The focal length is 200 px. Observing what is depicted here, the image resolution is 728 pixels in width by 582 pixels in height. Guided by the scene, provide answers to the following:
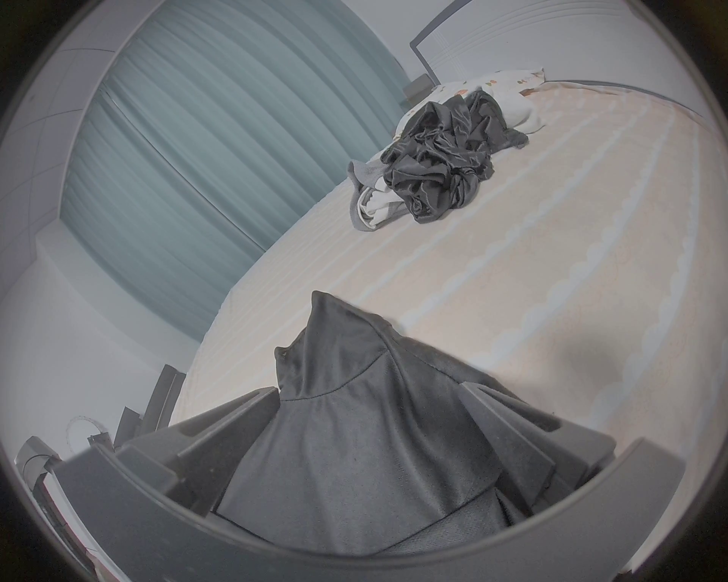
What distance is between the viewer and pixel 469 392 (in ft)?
0.260

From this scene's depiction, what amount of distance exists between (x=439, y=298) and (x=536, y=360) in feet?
0.326

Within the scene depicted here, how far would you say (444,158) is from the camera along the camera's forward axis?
23.0cm

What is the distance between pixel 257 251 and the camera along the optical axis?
148.9 centimetres

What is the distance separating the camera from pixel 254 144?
101.8 centimetres

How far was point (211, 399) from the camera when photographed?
389 millimetres

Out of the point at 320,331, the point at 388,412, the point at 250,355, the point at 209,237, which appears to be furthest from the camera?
the point at 209,237

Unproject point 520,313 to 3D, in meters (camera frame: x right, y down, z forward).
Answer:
(0.118, 0.016, 0.124)

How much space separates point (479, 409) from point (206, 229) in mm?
1846

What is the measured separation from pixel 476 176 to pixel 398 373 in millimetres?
281

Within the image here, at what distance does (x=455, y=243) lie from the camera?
0.686ft

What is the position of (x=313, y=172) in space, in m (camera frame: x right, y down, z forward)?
(-0.362, -0.835, 1.236)

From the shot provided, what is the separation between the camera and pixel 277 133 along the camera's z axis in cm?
101.4

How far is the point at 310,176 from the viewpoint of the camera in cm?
124.3

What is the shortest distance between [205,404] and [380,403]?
0.561 metres

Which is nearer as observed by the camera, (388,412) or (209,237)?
(388,412)

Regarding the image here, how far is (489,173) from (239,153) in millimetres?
1509

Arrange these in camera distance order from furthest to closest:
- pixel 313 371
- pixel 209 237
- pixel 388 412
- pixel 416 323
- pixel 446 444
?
pixel 209 237 > pixel 313 371 > pixel 416 323 > pixel 388 412 > pixel 446 444

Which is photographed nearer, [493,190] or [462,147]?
[493,190]

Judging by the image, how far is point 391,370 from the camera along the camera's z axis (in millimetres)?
160

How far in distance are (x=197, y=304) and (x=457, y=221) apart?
2.296 meters

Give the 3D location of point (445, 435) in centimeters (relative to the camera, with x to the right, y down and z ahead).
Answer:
(5.3, 9.4, 10.4)

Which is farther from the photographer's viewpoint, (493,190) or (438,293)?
(493,190)
